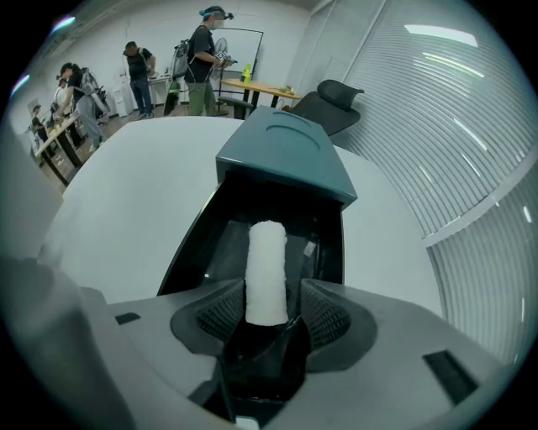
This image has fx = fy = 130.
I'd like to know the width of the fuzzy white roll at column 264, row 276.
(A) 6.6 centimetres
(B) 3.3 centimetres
(B)

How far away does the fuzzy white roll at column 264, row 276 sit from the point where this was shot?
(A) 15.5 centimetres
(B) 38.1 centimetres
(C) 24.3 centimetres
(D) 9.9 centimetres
(D)

